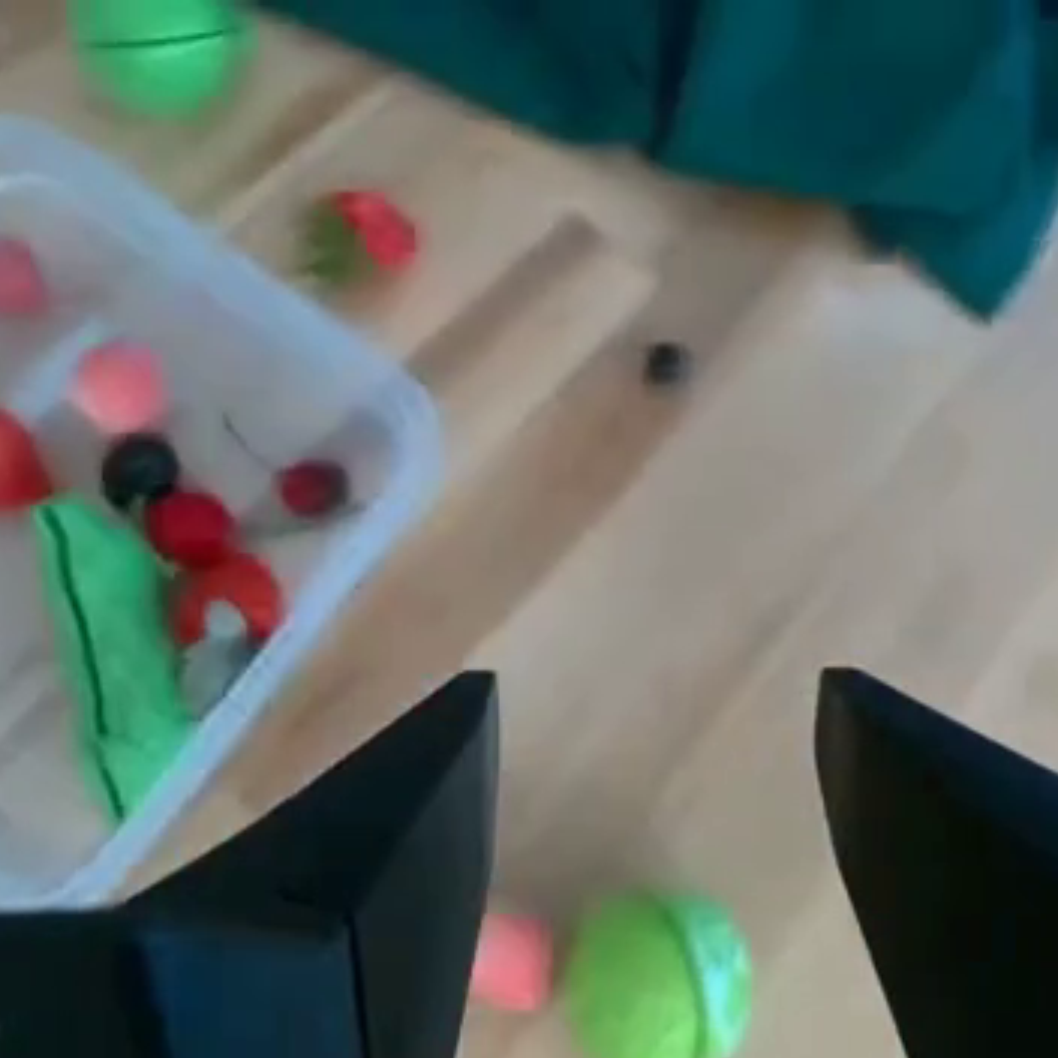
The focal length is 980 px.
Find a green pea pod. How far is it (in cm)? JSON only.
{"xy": [100, 566], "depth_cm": 28.2}
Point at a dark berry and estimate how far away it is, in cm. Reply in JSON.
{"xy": [142, 461], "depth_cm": 29.9}
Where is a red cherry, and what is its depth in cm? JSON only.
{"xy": [187, 521], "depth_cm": 29.5}
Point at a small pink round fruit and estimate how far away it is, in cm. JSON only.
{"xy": [121, 371], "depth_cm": 32.1}
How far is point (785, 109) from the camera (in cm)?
36.1
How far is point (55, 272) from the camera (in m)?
0.330
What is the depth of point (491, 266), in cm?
35.4
